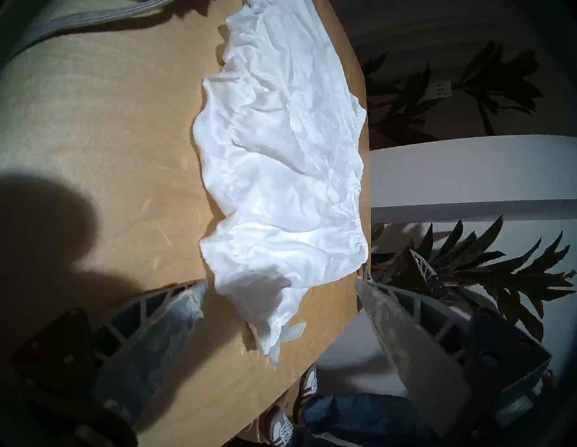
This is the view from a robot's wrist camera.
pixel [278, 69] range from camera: 163 mm.
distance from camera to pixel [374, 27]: 836 mm.
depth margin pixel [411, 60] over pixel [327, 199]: 740 mm.
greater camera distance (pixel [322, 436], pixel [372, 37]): Pixel [372, 37].
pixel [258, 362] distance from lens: 156 mm.
